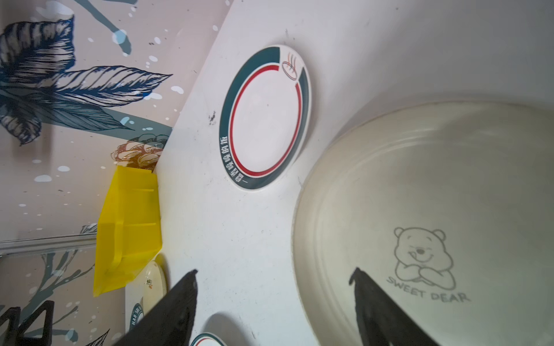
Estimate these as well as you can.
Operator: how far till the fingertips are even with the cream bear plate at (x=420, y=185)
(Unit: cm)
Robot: 6.2 cm
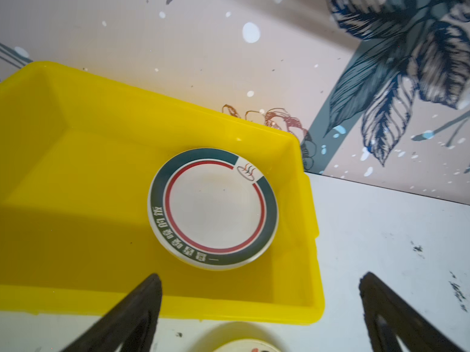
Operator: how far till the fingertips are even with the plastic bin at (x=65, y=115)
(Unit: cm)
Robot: 23.9 cm
